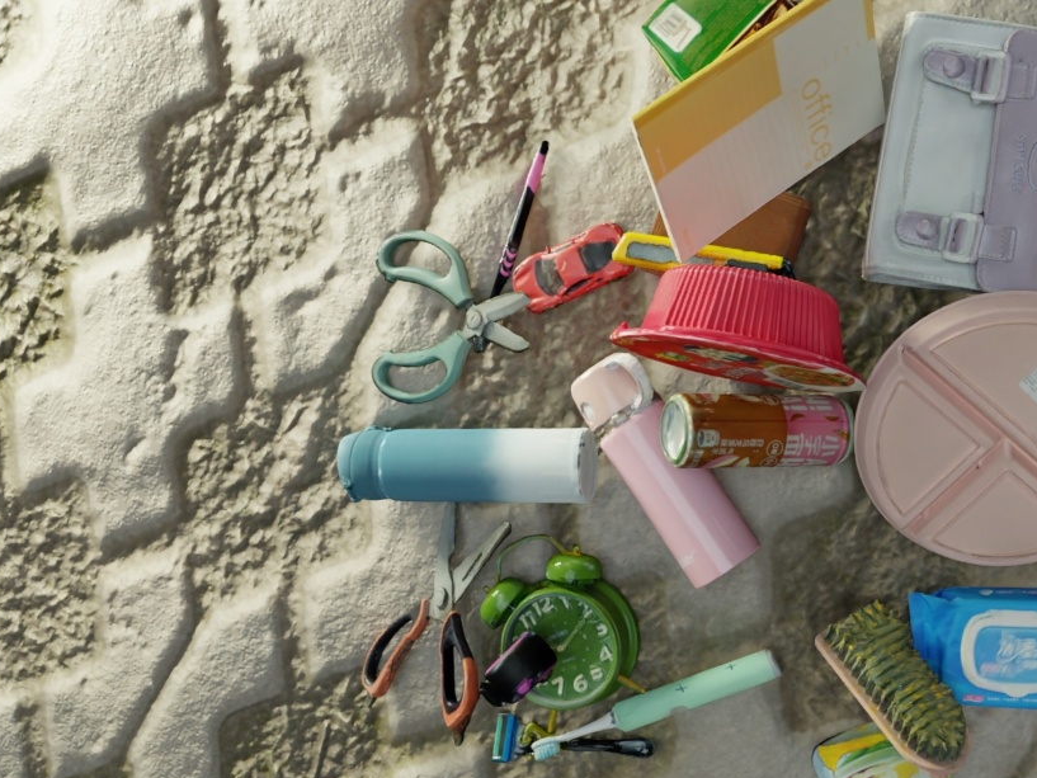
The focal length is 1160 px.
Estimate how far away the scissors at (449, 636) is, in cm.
99.8
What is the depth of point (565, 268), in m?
0.960
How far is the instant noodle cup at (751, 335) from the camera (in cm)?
87.7
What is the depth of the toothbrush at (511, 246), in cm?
98.8
